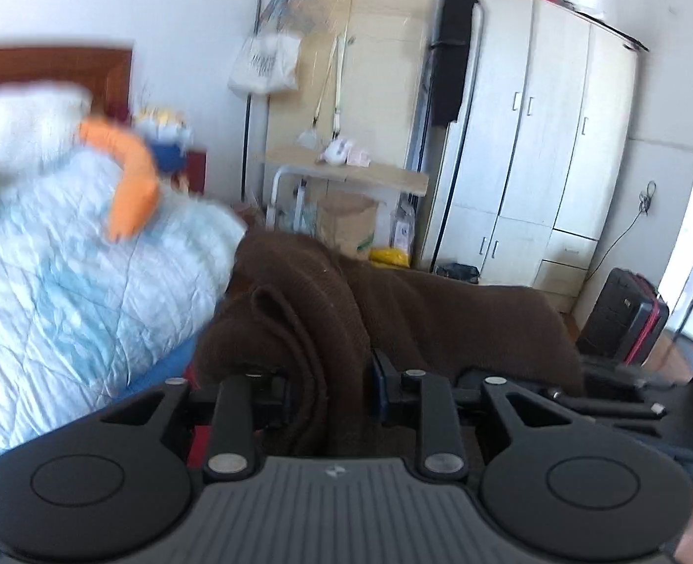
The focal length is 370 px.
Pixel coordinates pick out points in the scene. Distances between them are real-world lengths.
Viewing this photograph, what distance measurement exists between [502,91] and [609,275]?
1.017 meters

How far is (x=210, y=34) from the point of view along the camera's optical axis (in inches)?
45.14

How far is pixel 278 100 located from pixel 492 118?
1.133m

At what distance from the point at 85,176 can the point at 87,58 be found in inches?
23.36

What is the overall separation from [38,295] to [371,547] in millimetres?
383

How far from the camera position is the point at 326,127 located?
1850 mm

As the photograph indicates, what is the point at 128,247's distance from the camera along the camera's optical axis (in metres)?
0.380

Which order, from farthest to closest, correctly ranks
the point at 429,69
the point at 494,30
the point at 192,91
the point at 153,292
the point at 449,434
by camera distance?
the point at 429,69 > the point at 494,30 > the point at 192,91 > the point at 153,292 > the point at 449,434

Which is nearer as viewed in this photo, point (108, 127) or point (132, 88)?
point (108, 127)

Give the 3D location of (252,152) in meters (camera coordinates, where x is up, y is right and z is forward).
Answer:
(0.664, -0.481, 1.778)

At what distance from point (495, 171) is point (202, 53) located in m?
1.457

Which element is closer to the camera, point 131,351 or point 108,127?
point 131,351

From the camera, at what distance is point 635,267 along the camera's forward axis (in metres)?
1.468

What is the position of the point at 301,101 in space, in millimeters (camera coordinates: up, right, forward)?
(970, -236, 1819)

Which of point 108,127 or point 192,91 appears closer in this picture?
point 108,127

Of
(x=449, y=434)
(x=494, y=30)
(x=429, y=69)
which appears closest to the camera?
(x=449, y=434)

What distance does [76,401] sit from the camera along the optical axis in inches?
10.67

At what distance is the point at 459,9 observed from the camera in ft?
3.686

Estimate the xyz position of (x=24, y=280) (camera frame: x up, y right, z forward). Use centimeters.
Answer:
(-0.1, -32.3, 26.7)

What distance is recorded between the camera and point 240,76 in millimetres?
1445

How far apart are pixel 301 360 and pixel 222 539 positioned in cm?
7.6

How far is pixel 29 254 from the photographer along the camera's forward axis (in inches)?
11.16

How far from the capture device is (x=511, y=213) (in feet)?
5.877
